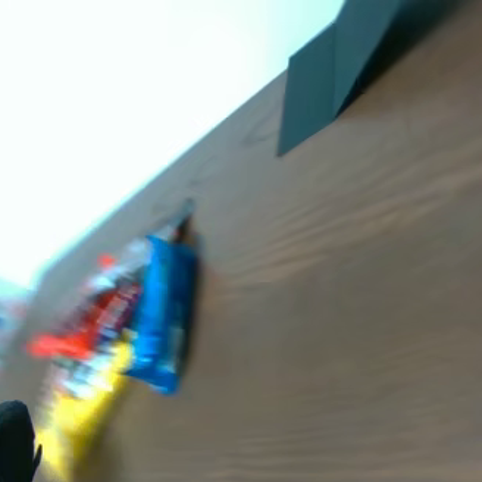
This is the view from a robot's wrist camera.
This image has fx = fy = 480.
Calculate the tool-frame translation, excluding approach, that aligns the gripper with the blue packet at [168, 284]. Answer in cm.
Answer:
Move the gripper 9.0 cm left and 14.3 cm down.
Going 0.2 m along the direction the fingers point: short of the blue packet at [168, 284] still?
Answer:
Yes
